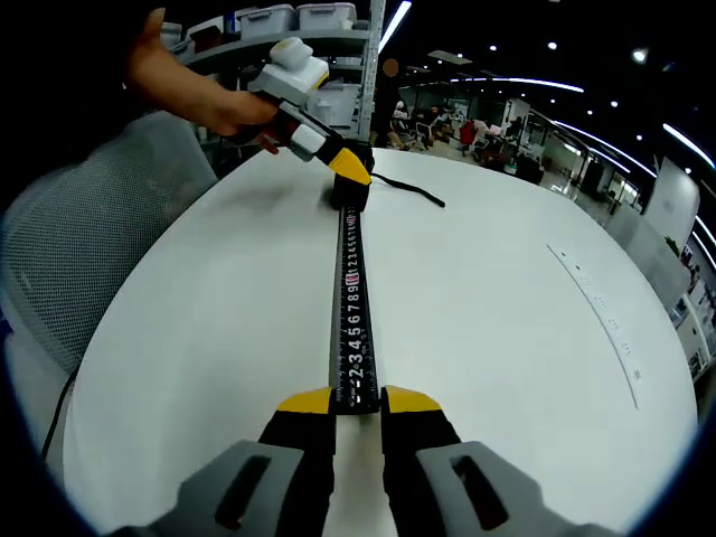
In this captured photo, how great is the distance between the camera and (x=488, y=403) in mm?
129

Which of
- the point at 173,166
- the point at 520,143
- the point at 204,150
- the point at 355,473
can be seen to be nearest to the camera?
the point at 355,473

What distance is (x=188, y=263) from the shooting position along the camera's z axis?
0.663 feet

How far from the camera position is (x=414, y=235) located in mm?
270

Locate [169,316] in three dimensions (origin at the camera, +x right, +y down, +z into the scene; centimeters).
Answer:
(-16.5, 3.4, 15.3)

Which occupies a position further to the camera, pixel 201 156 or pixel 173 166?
pixel 201 156

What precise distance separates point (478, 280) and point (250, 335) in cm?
21.5

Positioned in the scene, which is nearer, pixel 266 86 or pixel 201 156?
pixel 266 86

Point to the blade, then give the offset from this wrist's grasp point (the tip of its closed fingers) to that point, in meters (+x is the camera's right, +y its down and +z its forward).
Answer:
(352,302), offset (-0.010, -0.043, 0.046)

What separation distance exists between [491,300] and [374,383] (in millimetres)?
147

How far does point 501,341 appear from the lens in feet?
0.550

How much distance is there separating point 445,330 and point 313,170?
38.1 centimetres

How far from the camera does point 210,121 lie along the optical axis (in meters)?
0.198

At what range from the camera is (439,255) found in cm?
24.6

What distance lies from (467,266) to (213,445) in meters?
0.272

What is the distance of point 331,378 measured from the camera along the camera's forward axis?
13.6cm

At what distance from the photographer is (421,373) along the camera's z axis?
147mm

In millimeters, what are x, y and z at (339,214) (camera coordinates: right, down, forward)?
(-27, -78, 287)
